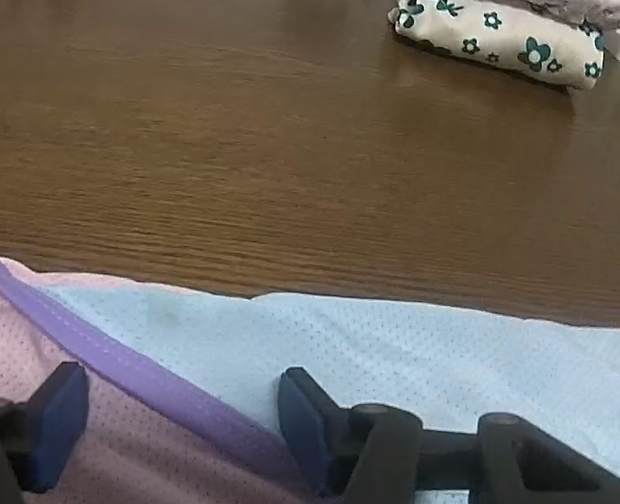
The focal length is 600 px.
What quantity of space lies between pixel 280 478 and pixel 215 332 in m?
0.05

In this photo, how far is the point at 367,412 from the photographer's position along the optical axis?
10.8 cm

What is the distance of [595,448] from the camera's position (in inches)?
7.20

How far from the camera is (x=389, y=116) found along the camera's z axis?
0.34 metres

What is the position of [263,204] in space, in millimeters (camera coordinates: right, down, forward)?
(-19, -19, 245)

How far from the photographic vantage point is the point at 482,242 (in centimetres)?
26.5

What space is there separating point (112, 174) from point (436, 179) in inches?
6.17

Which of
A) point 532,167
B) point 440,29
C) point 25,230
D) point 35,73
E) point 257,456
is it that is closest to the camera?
point 257,456

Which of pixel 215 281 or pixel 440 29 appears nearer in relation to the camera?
pixel 215 281

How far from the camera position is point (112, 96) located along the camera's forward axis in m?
0.28

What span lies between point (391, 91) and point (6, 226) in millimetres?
249

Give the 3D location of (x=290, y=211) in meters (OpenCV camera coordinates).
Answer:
(-0.008, -0.017, 0.247)

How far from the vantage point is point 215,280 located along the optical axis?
208 millimetres

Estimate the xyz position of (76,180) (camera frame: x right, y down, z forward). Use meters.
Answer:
(-0.094, -0.029, 0.229)

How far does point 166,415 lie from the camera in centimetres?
14.6

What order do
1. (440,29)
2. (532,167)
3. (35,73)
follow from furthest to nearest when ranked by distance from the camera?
(440,29)
(532,167)
(35,73)

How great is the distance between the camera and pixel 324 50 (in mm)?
389

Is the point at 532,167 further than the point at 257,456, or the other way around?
the point at 532,167

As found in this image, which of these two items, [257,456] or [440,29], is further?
[440,29]

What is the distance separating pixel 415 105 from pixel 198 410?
26.1 cm

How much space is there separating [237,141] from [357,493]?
0.732 feet

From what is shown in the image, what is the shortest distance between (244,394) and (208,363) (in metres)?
0.01

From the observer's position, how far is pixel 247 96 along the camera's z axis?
12.36 inches
